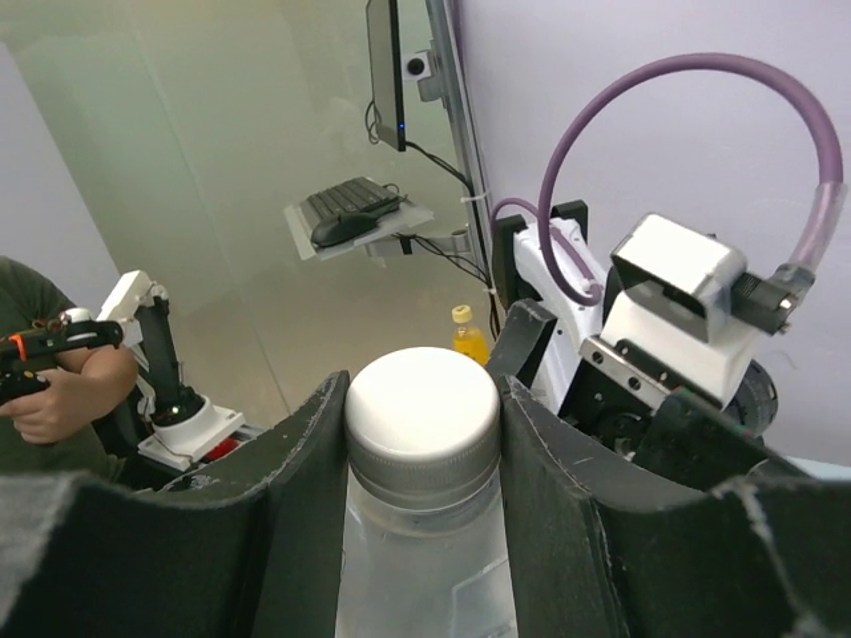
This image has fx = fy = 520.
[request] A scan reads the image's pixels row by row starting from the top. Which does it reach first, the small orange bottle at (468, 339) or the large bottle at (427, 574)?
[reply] the small orange bottle
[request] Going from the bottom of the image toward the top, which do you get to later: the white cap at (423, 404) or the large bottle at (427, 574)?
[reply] the white cap
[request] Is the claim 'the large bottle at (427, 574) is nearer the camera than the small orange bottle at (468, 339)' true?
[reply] yes
